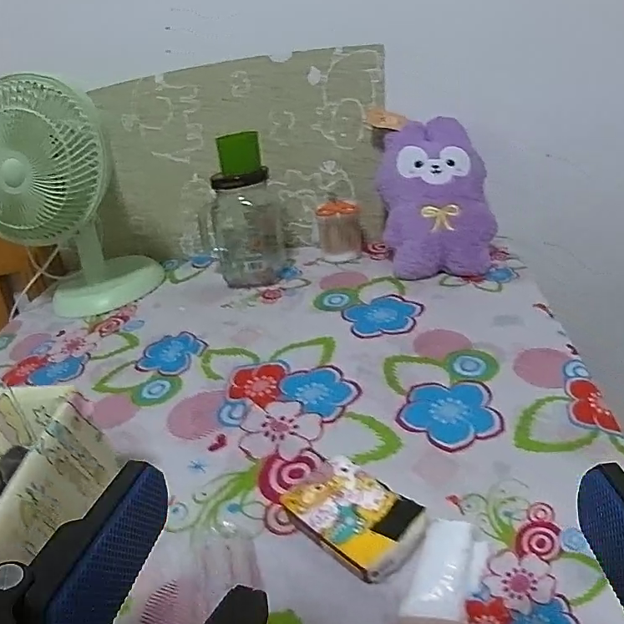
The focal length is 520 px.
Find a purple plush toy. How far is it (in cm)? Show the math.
Pixel: (433, 174)
Endpoints: (386, 205), (484, 193)
Size in pixels = √((484 - 386)² + (205 - 193)²) = 99 px
Actual size ≈ 12.2 cm
Depth = focal length × actual size / size in pixels = 520 × 12.2 / 99 = 64.1 cm
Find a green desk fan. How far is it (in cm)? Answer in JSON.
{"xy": [33, 159], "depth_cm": 46.5}
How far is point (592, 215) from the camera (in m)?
0.726
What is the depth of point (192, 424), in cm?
39.5
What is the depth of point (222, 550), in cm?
28.3
